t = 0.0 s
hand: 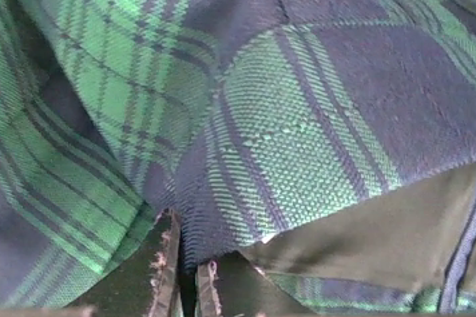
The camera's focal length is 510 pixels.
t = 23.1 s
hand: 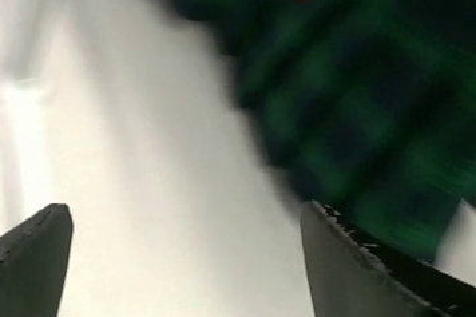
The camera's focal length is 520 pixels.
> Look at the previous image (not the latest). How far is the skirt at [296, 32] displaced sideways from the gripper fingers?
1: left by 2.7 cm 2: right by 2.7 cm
2: right by 2.7 cm
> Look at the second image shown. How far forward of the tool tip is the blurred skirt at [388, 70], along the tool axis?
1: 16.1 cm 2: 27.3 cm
2: 27.3 cm
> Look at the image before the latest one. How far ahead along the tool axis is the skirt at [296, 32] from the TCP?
1.9 cm
